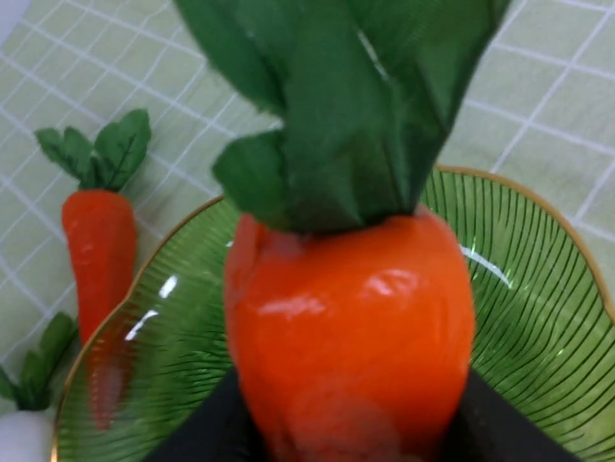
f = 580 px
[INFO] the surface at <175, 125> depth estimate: 417 mm.
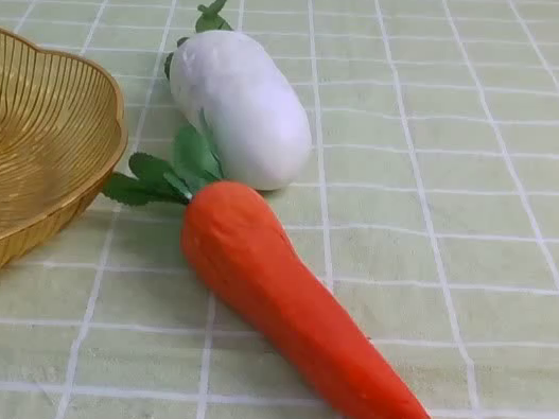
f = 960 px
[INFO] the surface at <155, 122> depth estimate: 525 mm.
